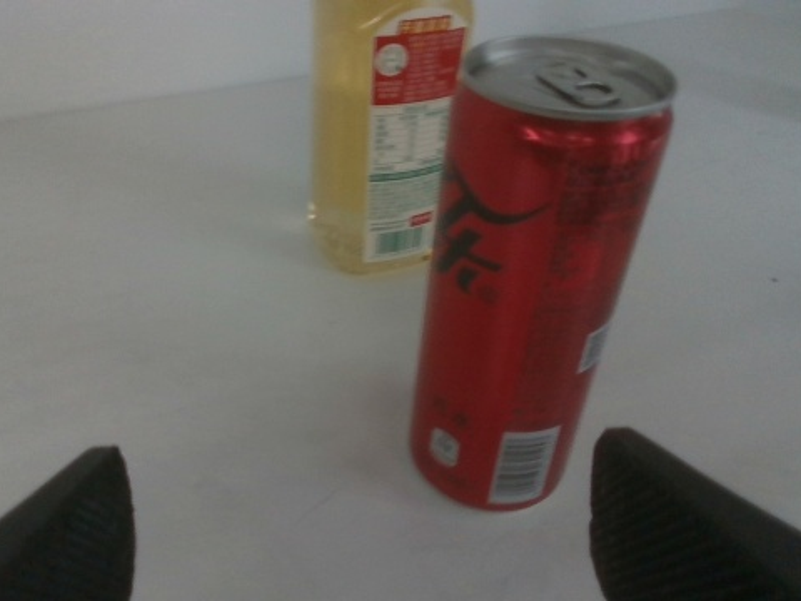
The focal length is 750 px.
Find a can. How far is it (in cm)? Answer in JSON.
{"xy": [561, 109], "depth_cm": 17.4}
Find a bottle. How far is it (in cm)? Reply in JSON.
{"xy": [391, 42], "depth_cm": 30.5}
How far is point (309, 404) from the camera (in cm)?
30.6
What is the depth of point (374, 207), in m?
0.35
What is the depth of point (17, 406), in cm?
30.2
